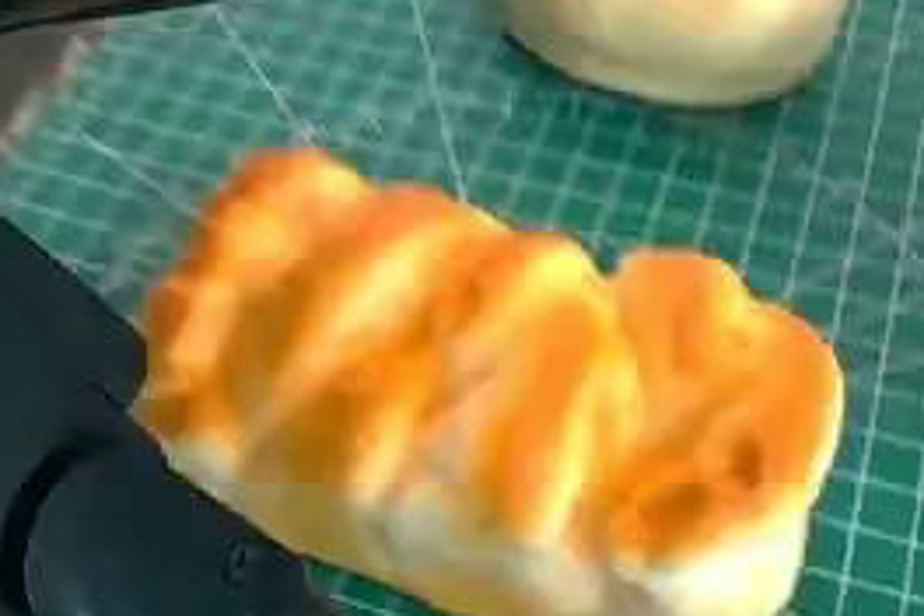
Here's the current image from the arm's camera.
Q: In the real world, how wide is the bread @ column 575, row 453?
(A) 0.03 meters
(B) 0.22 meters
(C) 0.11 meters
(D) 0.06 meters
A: D
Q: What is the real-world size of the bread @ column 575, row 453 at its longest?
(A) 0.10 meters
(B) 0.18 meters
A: A
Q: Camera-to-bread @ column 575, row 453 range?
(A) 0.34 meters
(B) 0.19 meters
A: B
